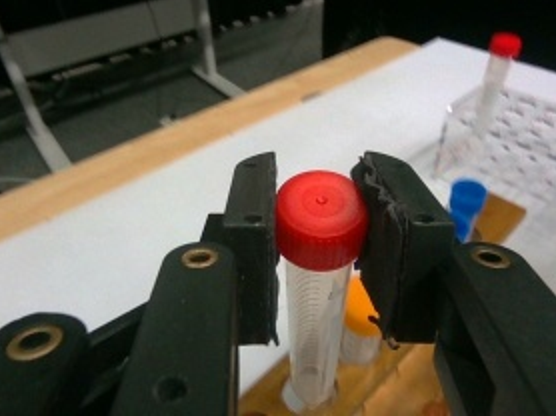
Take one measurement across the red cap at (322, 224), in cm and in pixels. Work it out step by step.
True size ≈ 2.1 cm
Edge pixels: (322, 171), (322, 271)
Apparent size = 271 - 171 = 100 px
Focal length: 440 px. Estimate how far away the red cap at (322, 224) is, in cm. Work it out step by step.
Depth = focal length × true size / apparent size = 440 × 2.1 / 100 = 9.2 cm
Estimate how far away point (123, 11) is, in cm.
163.9
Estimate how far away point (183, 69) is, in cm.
207.6
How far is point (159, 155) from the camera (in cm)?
49.0
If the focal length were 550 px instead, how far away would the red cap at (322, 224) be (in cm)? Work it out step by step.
Depth = focal length × true size / apparent size = 550 × 2.1 / 100 = 11.6 cm
